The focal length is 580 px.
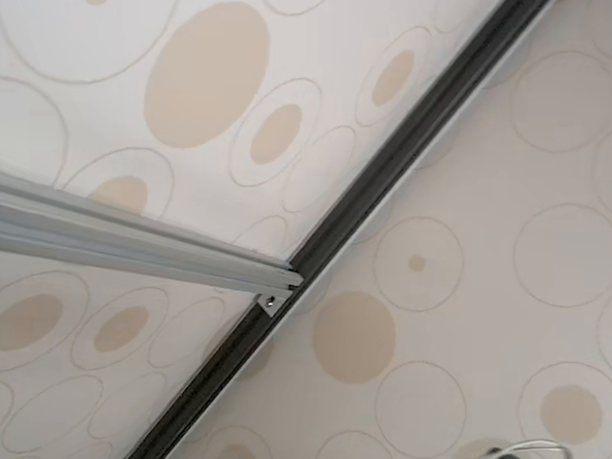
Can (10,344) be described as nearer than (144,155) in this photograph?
No

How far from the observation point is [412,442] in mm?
650

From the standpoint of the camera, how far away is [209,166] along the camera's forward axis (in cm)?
48.1

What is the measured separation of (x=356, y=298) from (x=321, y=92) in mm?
264

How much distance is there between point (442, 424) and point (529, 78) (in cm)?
37.6

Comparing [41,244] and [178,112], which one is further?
[178,112]

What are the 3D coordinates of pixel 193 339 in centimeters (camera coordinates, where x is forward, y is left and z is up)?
(67.2, 13.3, -12.2)

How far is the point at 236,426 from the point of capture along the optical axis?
734 millimetres

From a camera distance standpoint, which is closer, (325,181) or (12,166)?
(12,166)

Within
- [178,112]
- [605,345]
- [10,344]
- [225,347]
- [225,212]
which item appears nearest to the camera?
[178,112]

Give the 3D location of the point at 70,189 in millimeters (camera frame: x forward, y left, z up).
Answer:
(390, 156, 23)

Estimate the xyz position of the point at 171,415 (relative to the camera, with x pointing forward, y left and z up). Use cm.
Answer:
(74.1, 17.7, -23.0)

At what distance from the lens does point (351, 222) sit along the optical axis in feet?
2.30

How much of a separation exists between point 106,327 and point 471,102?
0.47 meters

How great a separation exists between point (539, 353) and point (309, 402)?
27.3cm

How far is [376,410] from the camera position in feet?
2.20

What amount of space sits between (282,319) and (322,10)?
0.38 m

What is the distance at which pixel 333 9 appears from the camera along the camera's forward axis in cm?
46.8

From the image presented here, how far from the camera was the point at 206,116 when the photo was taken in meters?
0.44

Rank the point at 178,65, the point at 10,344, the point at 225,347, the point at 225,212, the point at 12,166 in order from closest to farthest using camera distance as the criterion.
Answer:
1. the point at 12,166
2. the point at 178,65
3. the point at 10,344
4. the point at 225,212
5. the point at 225,347

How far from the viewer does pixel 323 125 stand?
566 millimetres

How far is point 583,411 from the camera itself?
593 mm

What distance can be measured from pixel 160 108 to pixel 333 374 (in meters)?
0.41
